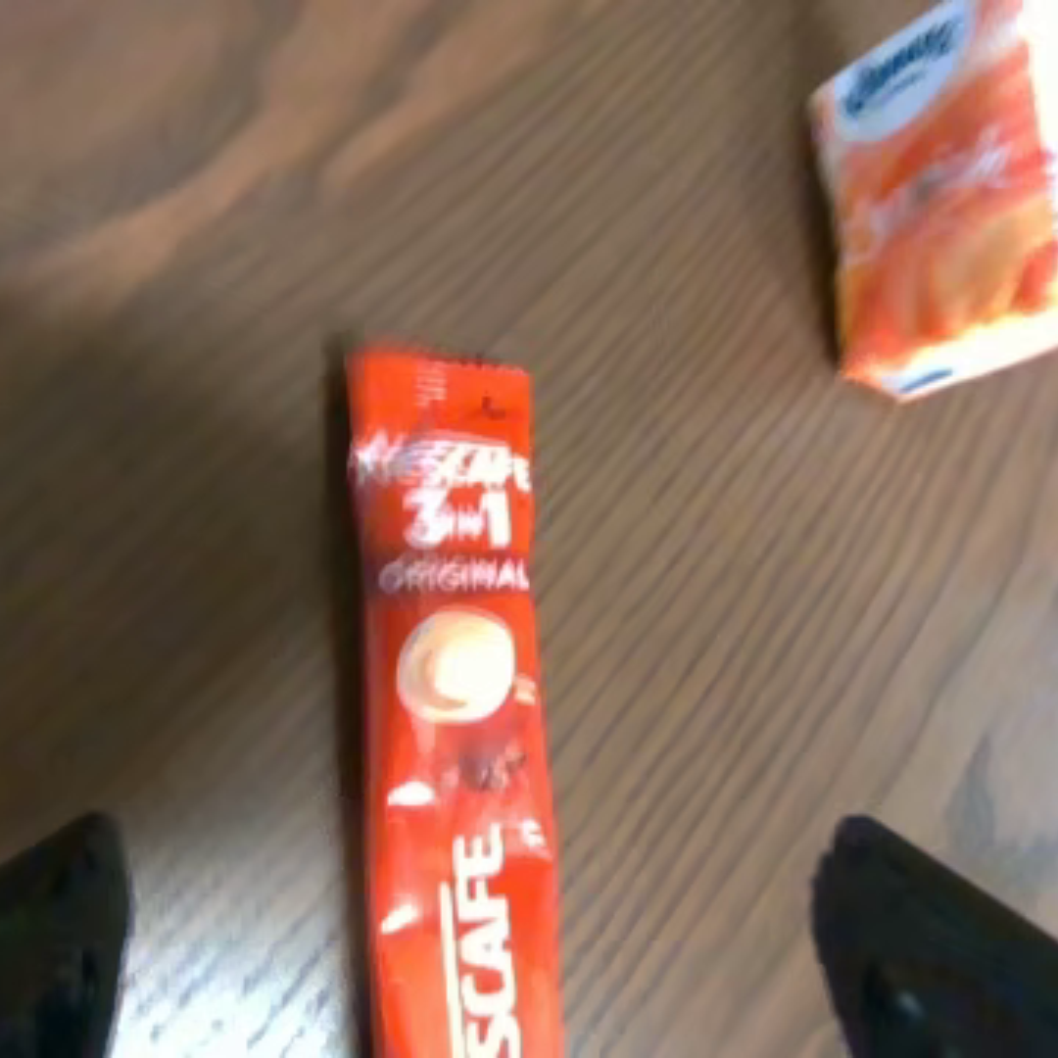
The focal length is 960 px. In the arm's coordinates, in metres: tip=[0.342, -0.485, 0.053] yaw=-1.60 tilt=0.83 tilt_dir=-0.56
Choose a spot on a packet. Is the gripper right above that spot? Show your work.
Packet: at (959, 127)
Spot straight below the gripper: (279, 832)
Gap right in the image ~ 0.116 m
Gap up in the image ~ 0.133 m
Image right, in the arm's axes = (cos(yaw), sin(yaw)) = (cos(-1.60), sin(-1.60)) = (-0.029, -1.000)
Image up, in the arm's axes = (-sin(yaw), cos(yaw)) = (1.000, -0.029)
Move = gap right * image right + gap up * image up = 0.116 * (-0.029, -1.000) + 0.133 * (1.000, -0.029) = (0.130, -0.120) m
Goal = tip + move = (0.342, -0.485) + (0.130, -0.120) = (0.472, -0.605) m
Length of the move = sqrt(0.130**2 + (-0.120)**2) = 0.177 m
Lined up (within 0.02 m)? 0.177 >= 0.02, so no
